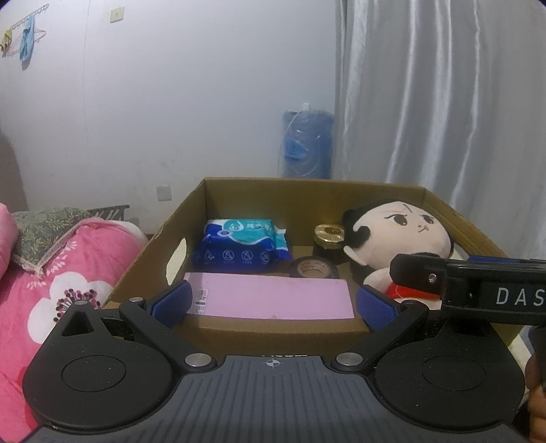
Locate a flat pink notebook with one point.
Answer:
(273, 296)

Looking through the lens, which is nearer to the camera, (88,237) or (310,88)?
(88,237)

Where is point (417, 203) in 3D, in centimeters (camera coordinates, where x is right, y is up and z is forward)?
(23.2, 4.0, 38.4)

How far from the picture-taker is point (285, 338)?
0.139 m

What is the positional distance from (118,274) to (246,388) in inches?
23.60

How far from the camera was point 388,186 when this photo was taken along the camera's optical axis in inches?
14.90

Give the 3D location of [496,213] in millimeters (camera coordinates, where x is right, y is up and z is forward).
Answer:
(349, 23, 300)

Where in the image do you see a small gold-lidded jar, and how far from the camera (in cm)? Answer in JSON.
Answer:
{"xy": [329, 235], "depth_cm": 38.9}

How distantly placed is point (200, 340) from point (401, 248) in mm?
255

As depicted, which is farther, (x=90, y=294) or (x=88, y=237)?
(x=88, y=237)

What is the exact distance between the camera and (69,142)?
103.5 cm

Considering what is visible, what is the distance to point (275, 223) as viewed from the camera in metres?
0.415

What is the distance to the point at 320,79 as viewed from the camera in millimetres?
1079

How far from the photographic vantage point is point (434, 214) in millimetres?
338

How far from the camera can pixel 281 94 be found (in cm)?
111.3

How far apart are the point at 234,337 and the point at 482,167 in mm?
445

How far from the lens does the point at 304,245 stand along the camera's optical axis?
43.3cm

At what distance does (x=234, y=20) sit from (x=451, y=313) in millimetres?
1315

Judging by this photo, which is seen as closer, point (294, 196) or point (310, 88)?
point (294, 196)

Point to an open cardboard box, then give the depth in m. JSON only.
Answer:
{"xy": [239, 191], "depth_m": 0.394}
